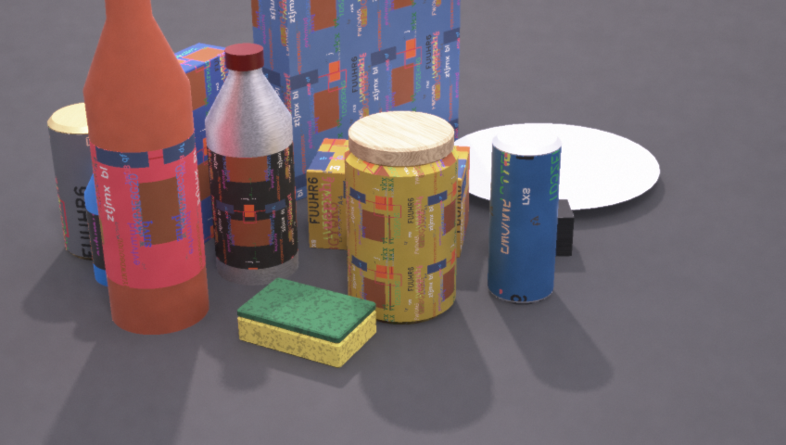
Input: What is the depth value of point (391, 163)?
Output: 0.861m or so.
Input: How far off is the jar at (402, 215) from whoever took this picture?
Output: The depth is 0.875m.
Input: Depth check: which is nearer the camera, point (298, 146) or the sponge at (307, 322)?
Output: The sponge at (307, 322) is closer.
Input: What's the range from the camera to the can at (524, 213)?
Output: 0.909m or so.
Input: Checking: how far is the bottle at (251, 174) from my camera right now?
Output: 0.937m from the camera.
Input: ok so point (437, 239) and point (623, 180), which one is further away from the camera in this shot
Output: Point (623, 180), by depth.
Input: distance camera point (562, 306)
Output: I'd estimate 0.946m.
